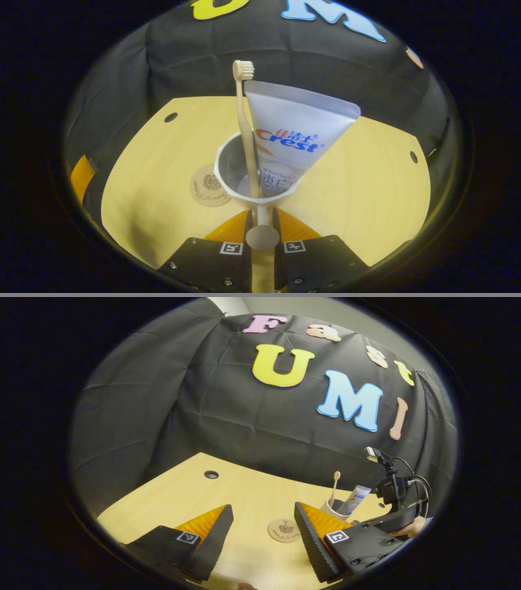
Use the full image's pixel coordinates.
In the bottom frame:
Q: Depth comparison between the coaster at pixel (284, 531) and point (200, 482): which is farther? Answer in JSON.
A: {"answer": "point (200, 482)"}
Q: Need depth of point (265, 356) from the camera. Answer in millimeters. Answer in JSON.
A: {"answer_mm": 658}
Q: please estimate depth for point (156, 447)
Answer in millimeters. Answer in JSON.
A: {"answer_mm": 728}
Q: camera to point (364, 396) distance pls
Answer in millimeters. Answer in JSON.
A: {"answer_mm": 598}
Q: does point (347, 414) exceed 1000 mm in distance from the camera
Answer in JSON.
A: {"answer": false}
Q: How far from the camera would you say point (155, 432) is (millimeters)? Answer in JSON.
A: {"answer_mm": 683}
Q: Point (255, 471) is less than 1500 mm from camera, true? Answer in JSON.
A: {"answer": true}
